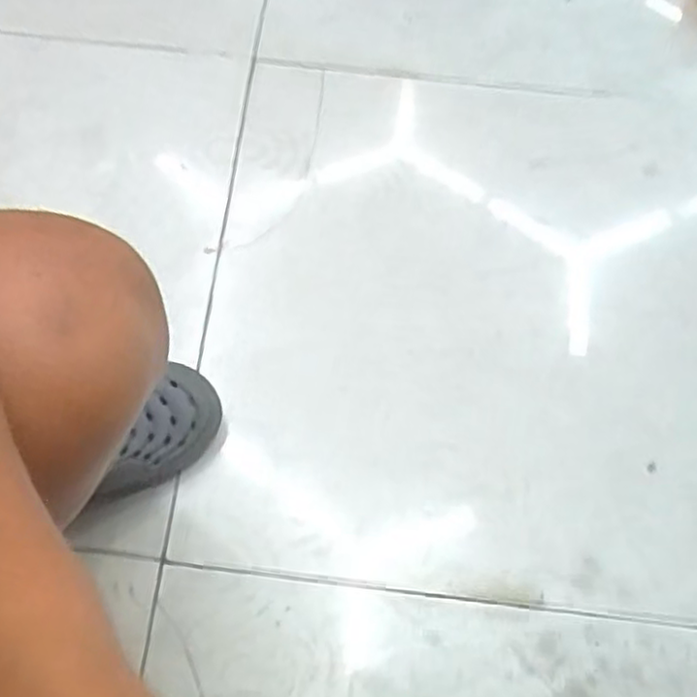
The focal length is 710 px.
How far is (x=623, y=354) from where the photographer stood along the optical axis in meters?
0.74

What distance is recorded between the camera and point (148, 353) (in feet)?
0.93

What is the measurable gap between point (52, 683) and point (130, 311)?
0.17 metres

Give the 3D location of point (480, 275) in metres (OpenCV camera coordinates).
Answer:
(0.137, -0.079, 0.764)

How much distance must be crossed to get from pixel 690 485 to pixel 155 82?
740 mm

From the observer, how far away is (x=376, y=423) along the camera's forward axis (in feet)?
2.33

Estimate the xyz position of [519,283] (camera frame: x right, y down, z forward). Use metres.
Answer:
(0.178, -0.070, 0.760)

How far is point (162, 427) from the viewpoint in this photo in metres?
0.65

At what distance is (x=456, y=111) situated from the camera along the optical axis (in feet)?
2.69

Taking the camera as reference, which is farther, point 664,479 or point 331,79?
point 331,79

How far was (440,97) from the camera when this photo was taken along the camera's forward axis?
81.7 centimetres

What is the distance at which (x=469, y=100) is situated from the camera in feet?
2.70

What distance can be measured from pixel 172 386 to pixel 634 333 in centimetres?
46.7

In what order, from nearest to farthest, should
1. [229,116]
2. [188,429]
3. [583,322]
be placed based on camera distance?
[188,429]
[583,322]
[229,116]

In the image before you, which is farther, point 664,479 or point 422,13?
point 422,13

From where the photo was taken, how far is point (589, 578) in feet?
2.19

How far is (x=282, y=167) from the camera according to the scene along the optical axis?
2.613 ft

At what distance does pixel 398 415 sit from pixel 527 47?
1.549 feet

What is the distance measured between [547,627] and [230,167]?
0.56m

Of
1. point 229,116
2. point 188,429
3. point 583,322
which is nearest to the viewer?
point 188,429

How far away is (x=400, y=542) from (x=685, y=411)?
31.2cm

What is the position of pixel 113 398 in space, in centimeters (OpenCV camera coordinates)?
(-8.7, 1.8, 25.5)

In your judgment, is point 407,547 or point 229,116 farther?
point 229,116
